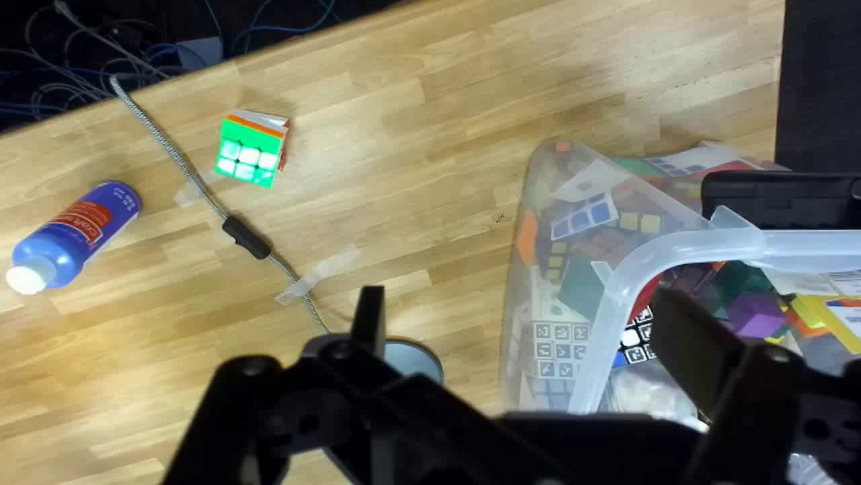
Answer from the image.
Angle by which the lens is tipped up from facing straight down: 29 degrees
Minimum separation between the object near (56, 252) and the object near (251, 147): 4.4 in
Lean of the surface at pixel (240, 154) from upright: 84 degrees
